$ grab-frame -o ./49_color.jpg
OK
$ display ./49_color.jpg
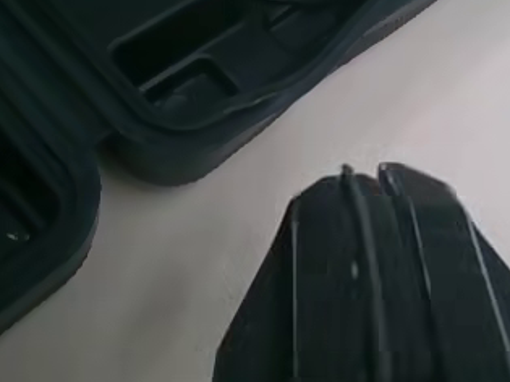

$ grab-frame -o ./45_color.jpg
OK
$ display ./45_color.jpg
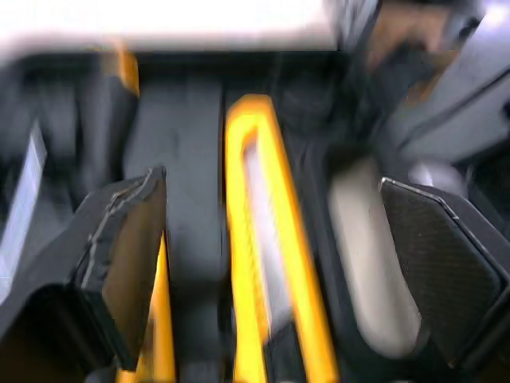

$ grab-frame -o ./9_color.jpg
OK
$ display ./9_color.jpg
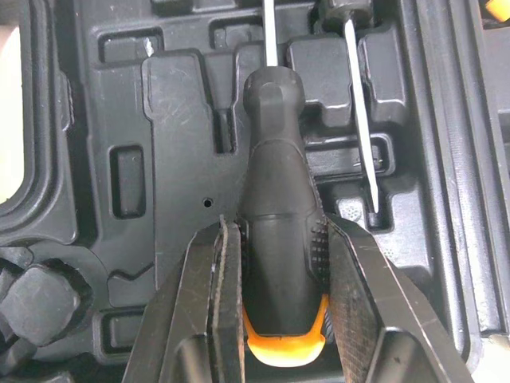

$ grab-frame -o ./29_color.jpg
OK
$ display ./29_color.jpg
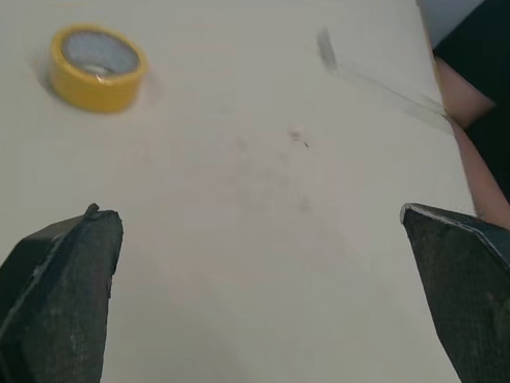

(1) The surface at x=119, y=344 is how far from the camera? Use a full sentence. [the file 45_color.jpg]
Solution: The image puts the surface at x=119, y=344 at a depth of 6.1 cm.
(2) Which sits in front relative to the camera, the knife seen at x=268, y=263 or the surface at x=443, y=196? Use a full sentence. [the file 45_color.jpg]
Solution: In the depth comparison of the knife seen at x=268, y=263 and the surface at x=443, y=196, the closer one is the surface at x=443, y=196.
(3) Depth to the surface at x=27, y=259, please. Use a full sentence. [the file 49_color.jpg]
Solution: The scene depth at the surface at x=27, y=259 is 12.2 cm.
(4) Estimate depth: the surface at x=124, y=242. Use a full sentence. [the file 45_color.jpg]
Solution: The surface at x=124, y=242 appears at a camera distance of 6.1 cm.
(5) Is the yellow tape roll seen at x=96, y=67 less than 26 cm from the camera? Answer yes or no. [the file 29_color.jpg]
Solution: yes
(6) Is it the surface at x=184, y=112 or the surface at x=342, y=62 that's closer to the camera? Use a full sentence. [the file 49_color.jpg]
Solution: The nearer to the camera, of the surface at x=184, y=112 and the surface at x=342, y=62, is the surface at x=184, y=112.
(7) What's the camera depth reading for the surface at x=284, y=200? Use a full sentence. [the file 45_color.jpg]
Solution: The depth of the surface at x=284, y=200 is 14.3 cm.
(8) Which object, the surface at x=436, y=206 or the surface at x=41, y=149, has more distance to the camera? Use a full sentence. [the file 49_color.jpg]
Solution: For the surface at x=436, y=206 versus the surface at x=41, y=149, the deeper object is the surface at x=41, y=149.
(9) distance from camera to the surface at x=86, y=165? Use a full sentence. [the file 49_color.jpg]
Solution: The surface at x=86, y=165 lies at roughly 12.6 cm from the camera.
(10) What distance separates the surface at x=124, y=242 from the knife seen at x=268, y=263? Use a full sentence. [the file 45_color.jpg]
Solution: Measured in 3D, the distance from the surface at x=124, y=242 to the knife seen at x=268, y=263 is 8.2 cm.
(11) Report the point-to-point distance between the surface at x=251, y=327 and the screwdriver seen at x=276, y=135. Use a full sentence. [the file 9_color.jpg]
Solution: distance from the surface at x=251, y=327 to the screwdriver seen at x=276, y=135 is roughly 5.2 cm
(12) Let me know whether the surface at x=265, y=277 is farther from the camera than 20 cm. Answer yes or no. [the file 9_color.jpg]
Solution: no
